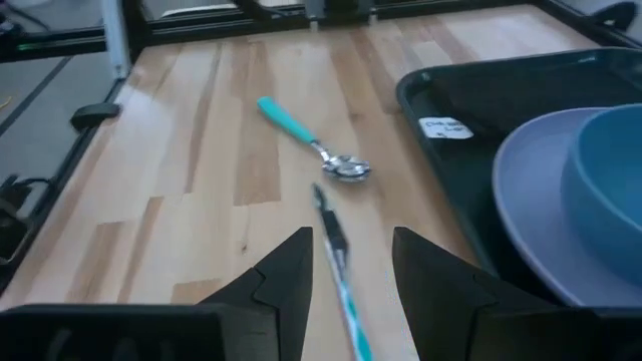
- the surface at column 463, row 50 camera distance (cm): 50
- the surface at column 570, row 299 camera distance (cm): 20
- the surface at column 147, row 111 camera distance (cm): 43
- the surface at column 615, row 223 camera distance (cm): 19
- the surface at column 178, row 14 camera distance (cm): 63
